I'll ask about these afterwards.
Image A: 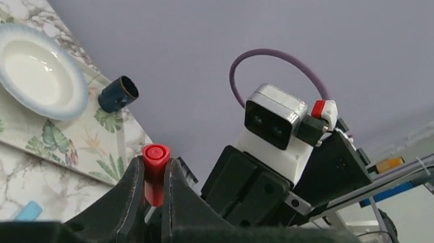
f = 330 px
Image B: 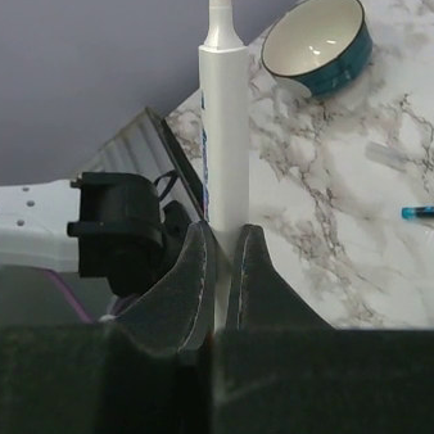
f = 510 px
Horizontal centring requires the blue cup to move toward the left.
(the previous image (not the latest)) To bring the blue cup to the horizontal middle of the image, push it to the right.
